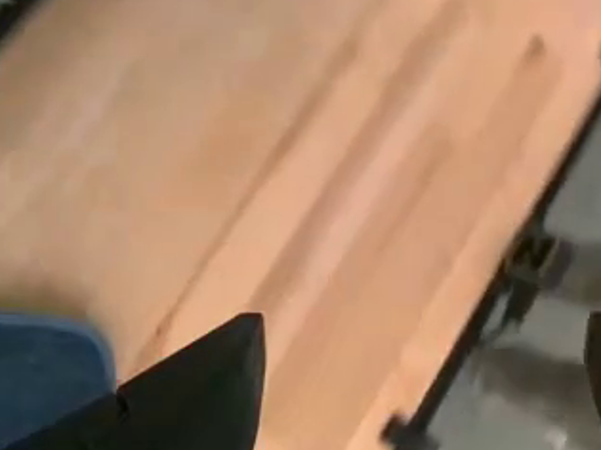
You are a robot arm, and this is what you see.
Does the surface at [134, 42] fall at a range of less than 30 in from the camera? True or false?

True.

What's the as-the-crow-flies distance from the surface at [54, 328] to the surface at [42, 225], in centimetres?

7.1 cm.

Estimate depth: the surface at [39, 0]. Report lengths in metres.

0.398 m.

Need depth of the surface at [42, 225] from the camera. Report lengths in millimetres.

410 mm.

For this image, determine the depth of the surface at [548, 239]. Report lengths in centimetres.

52.5 cm.

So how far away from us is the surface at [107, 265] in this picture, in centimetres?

42.7 cm.

